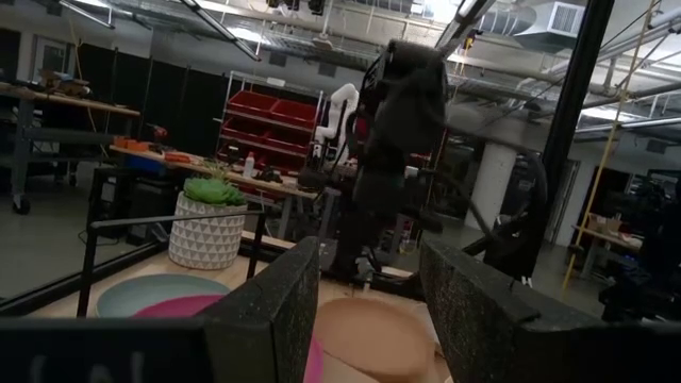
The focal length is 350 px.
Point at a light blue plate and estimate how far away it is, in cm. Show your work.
Position in the image: (147, 290)
Opposite edges: (96, 305), (207, 279)
Apparent size = √((207 − 96)² + (305 − 279)²) = 114 px
True size ≈ 15.7 cm
Depth = focal length × true size / apparent size = 350 × 15.7 / 114 = 48.2 cm
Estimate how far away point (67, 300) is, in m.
0.444
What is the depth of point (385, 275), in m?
0.762
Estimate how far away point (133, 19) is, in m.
4.470
